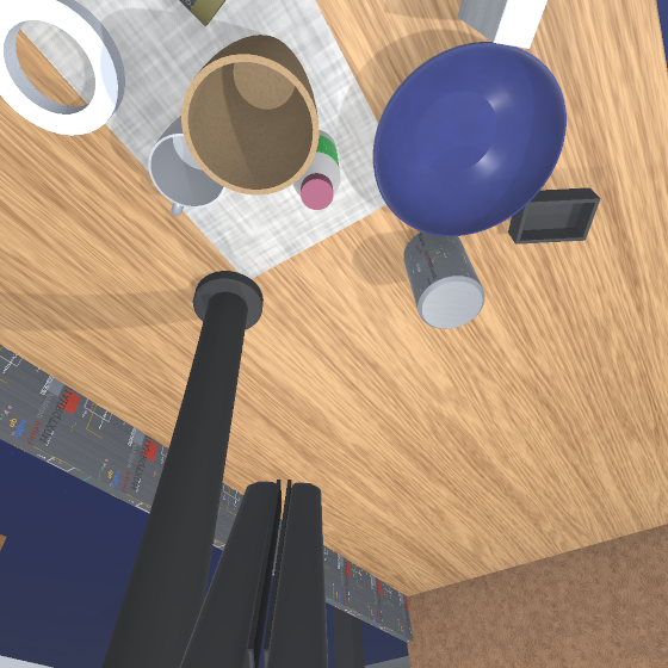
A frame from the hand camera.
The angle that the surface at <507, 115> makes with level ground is 25°.
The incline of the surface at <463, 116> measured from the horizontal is 0°.
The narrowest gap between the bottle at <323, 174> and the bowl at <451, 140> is 3 centimeters.
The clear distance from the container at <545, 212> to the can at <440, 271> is 6 centimeters.
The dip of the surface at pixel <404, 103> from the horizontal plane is 35°.
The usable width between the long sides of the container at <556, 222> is 4 centimeters.
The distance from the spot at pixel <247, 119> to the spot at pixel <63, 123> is 18 centimeters.
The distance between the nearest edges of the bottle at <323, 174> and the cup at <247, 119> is 2 centimeters.
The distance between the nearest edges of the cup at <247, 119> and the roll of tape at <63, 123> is 9 centimeters.
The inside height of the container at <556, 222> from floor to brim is 2 centimeters.
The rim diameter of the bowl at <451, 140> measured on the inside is 18 centimeters.
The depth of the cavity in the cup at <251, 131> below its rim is 15 centimeters.
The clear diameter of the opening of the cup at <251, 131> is 9 centimeters.
